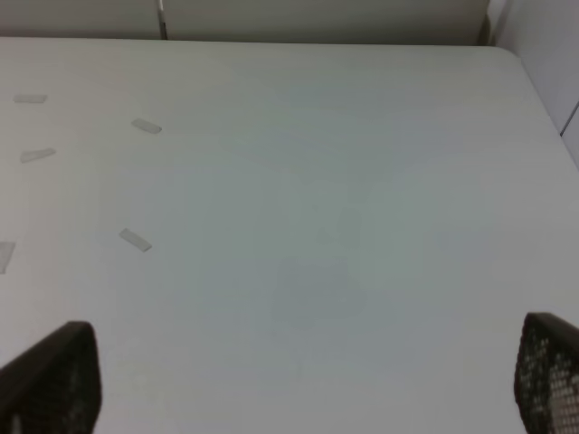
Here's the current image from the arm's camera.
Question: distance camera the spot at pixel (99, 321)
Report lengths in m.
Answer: 0.408

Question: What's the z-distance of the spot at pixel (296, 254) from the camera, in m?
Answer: 0.442

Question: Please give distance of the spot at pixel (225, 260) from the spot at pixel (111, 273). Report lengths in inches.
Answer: 3.5

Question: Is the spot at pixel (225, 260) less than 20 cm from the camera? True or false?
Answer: False.

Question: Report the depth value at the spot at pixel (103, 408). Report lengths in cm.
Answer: 36.4

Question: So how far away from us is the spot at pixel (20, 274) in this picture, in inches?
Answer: 16.7

